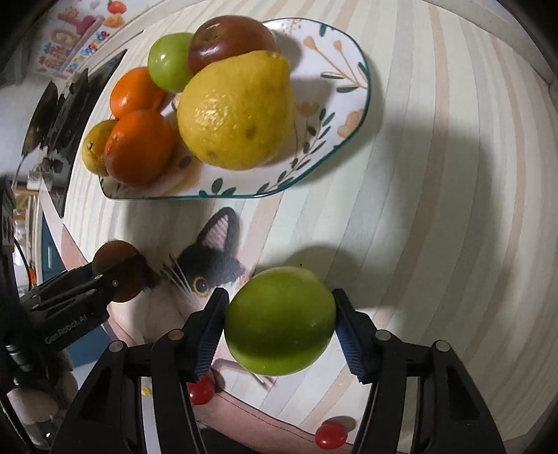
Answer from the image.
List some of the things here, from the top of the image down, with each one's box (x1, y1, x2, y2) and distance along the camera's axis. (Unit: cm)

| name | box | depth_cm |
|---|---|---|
| white floral plate | [100, 18, 371, 199] | 11.0 |
| yellow lemon | [177, 51, 294, 170] | 7.9 |
| orange fruit | [110, 67, 164, 119] | 12.6 |
| orange fruit | [104, 109, 176, 187] | 11.7 |
| red cherry tomato | [187, 374, 215, 405] | 13.5 |

